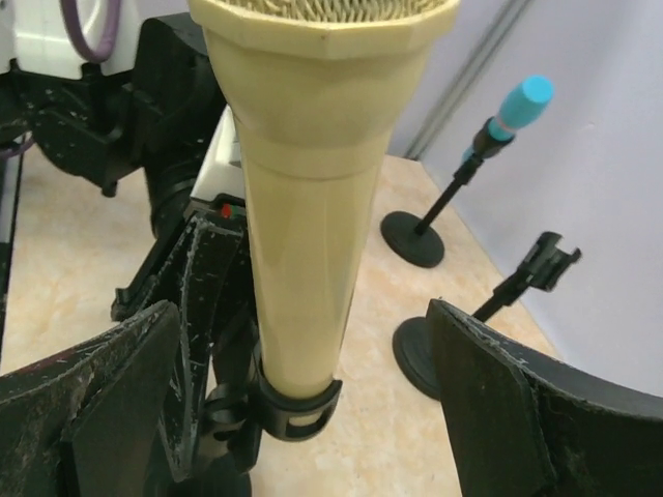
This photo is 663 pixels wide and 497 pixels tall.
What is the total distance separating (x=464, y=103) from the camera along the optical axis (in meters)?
0.906

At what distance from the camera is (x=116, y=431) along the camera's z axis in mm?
99

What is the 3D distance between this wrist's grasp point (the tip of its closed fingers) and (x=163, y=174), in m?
0.160

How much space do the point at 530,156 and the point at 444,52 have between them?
0.254m

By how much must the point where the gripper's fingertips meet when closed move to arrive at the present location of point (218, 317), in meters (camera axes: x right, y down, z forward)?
(-0.051, 0.015, 0.086)

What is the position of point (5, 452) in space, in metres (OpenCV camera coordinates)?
(-0.047, 0.030, 0.062)

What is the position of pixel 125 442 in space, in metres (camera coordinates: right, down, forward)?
(-0.049, 0.046, 0.104)

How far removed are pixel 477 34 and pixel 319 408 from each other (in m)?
0.836

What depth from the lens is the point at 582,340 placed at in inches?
27.59

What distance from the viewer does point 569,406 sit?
71 millimetres

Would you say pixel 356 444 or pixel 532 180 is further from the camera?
pixel 532 180

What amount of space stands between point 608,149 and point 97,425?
0.781 m

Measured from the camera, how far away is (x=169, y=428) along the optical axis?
204mm

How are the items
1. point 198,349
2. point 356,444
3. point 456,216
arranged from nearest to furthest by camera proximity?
1. point 198,349
2. point 356,444
3. point 456,216

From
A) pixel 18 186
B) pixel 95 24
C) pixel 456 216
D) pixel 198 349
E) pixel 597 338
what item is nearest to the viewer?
pixel 198 349

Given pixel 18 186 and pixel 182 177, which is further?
pixel 18 186

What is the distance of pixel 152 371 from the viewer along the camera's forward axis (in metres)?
0.122

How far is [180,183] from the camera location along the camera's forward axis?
25.2 cm

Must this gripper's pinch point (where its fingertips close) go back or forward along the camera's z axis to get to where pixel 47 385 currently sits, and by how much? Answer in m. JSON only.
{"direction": "back", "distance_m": 0.071}

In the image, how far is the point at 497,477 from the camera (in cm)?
9.6

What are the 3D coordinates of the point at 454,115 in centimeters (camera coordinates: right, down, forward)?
(25.0, -27.3, 92.8)

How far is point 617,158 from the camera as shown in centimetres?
67.6

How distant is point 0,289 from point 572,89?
0.818m

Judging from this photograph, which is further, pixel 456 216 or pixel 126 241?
pixel 456 216

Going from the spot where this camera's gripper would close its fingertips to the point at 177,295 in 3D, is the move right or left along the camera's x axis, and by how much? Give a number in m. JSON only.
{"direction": "left", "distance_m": 0.064}

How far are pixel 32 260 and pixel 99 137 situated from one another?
0.204 meters

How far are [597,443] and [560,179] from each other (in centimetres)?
77.4
